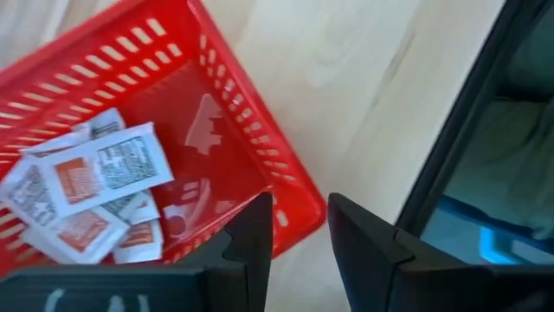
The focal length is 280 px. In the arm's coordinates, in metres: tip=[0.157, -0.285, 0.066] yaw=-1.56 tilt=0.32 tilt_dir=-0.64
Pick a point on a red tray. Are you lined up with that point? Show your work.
Red tray: pixel (144, 61)
Spot straight below the gripper: (295, 198)
Error right in the image ≈ -0.067 m
Error up in the image ≈ 0.065 m
Image right, in the arm's axes = (cos(yaw), sin(yaw)) = (cos(-1.56), sin(-1.56)) = (0.011, -1.000)
Image up, in the arm's axes = (-sin(yaw), cos(yaw)) = (1.000, 0.011)
Move = error right × image right + error up × image up = -0.067 × (0.011, -1.000) + 0.065 × (1.000, 0.011) = (0.064, 0.068) m
Goal = tip + move = (0.157, -0.285) + (0.064, 0.068) = (0.221, -0.217) m
Distance to move = √(0.064² + 0.068²) = 0.093 m
Lined up (within 0.02 m)? 0.093 ≥ 0.02, so no
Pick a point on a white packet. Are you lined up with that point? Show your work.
White packet: pixel (139, 250)
Spot straight below the gripper: (295, 198)
Error right in the image ≈ -0.078 m
Error up in the image ≈ -0.036 m
Image right, in the arm's axes = (cos(yaw), sin(yaw)) = (cos(-1.56), sin(-1.56)) = (0.011, -1.000)
Image up, in the arm's axes = (-sin(yaw), cos(yaw)) = (1.000, 0.011)
Move = error right × image right + error up × image up = -0.078 × (0.011, -1.000) + (-0.036) × (1.000, 0.011) = (-0.037, 0.078) m
Goal = tip + move = (0.157, -0.285) + (-0.037, 0.078) = (0.120, -0.207) m
Distance to move = √((-0.037)² + 0.078²) = 0.086 m
Lined up (within 0.02 m)? 0.086 ≥ 0.02, so no
